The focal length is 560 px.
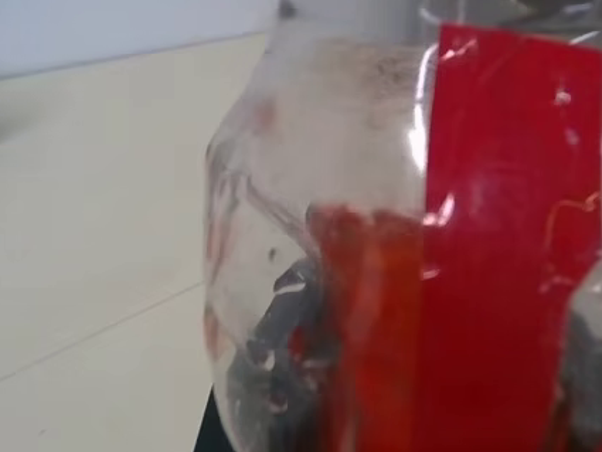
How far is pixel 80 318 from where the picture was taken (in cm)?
26.8

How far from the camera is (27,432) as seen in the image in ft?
0.71

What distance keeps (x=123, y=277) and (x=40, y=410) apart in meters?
0.08

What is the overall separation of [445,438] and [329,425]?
1.4 cm

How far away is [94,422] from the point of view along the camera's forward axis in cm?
21.9

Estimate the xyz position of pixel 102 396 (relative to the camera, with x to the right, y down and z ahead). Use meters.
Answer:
(-0.078, 0.068, 0.229)

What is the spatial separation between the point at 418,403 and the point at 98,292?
0.24 meters

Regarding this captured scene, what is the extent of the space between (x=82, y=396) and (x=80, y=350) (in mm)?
26

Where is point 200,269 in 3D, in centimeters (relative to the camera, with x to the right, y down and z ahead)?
(-5.2, 2.3, 29.7)

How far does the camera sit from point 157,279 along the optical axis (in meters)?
0.29

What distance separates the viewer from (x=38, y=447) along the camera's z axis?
0.692 ft

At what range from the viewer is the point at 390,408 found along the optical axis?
0.226 feet

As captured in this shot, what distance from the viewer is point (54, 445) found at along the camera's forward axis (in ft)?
0.69

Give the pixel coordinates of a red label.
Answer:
[513,240]

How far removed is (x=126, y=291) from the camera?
0.28m
